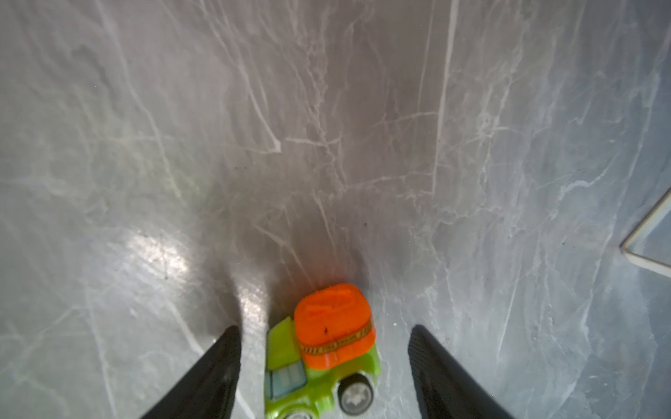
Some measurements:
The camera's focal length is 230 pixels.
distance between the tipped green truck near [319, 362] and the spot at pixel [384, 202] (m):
0.062
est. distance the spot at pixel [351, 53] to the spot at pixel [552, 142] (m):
0.110
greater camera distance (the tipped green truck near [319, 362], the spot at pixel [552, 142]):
spot at pixel [552, 142]
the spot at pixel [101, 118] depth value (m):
0.069
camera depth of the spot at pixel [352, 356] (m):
0.083
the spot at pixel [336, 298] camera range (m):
0.093
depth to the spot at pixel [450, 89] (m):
0.094
